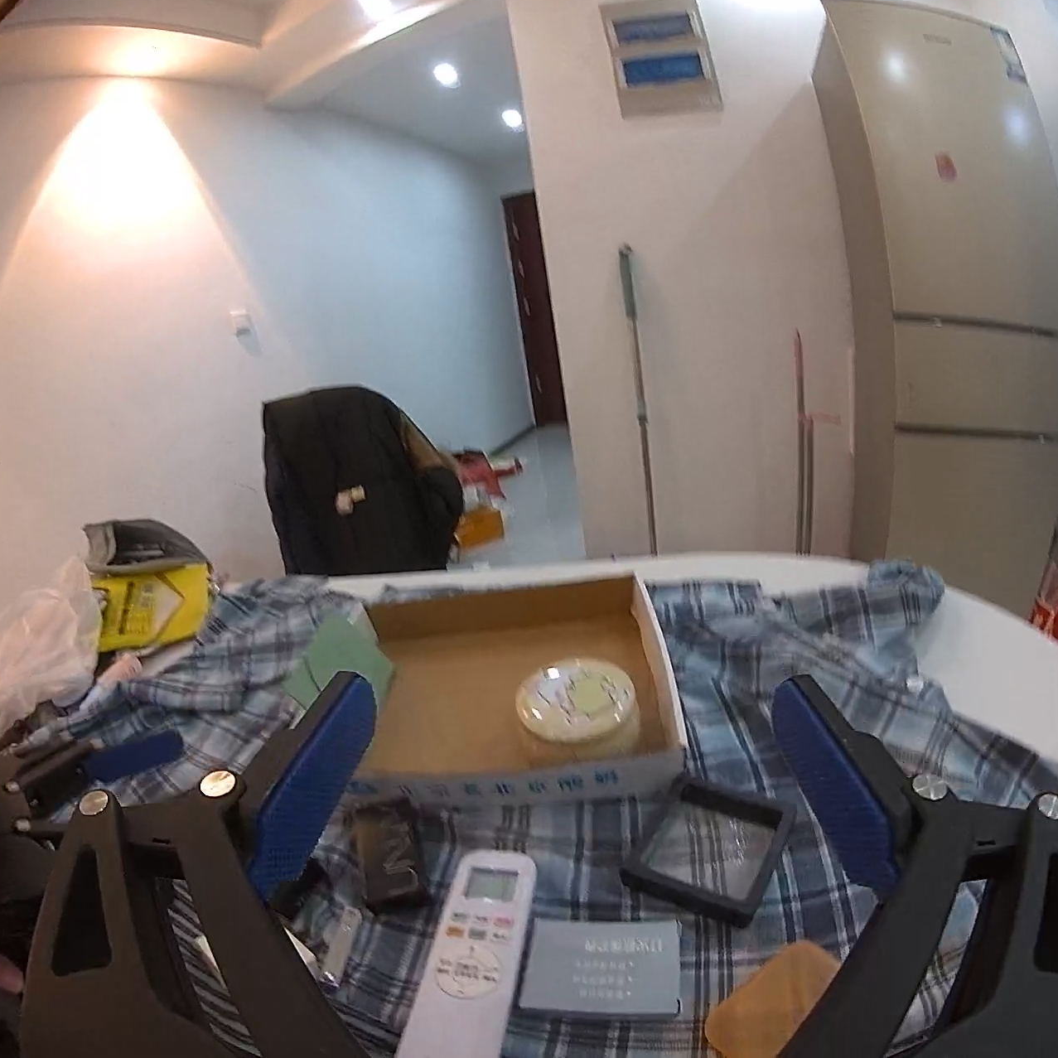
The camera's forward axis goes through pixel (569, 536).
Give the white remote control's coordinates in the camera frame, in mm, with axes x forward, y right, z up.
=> 166, -42, -178
